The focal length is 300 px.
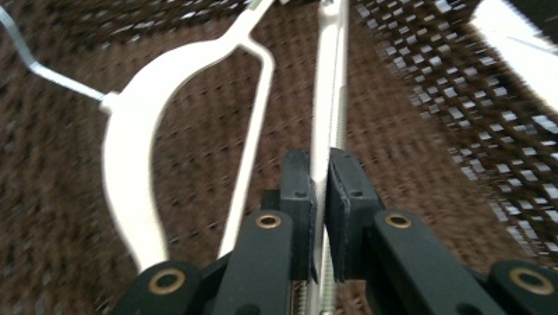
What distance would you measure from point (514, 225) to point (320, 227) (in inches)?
7.11

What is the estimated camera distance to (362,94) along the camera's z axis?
0.243 meters

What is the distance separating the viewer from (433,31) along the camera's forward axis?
0.214 m

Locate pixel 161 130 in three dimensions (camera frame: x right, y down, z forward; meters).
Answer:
(-0.086, -0.020, 0.221)

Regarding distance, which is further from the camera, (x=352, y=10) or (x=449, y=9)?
(x=352, y=10)

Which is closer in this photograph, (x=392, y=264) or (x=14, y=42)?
(x=392, y=264)

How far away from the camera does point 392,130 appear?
22.8 centimetres

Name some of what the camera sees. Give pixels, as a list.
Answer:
- white hanger (145, 149)
- wire hook (29, 57)

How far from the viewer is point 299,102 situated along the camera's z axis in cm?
23.7

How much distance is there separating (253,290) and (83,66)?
26.1 cm

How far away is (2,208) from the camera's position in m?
0.119

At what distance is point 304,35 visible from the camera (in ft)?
0.879

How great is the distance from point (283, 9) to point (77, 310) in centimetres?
27.1

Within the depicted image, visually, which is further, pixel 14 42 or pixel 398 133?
pixel 398 133

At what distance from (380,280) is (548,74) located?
163 millimetres

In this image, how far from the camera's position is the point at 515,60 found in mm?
168

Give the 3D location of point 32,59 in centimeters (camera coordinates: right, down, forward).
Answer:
(-14.2, -5.7, 17.6)

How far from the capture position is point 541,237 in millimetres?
185
